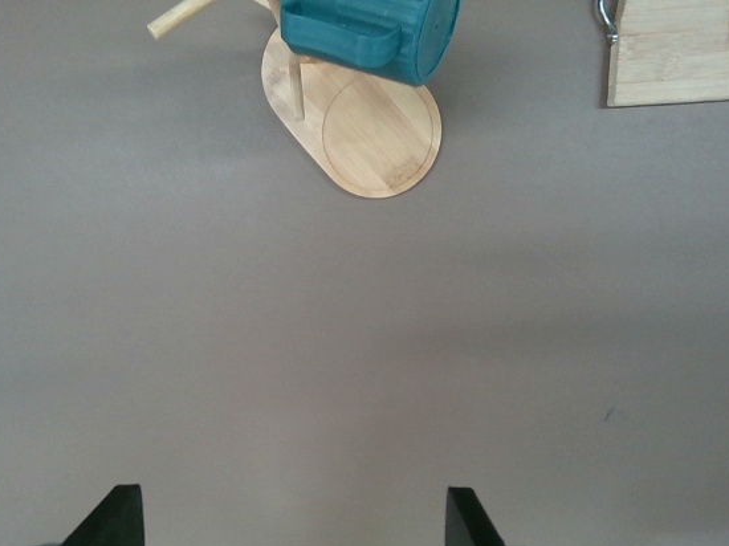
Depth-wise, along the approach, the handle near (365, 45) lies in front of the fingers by 16 cm.
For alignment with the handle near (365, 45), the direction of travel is right.
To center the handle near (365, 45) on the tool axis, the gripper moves 3 cm to the right and 21 cm up.
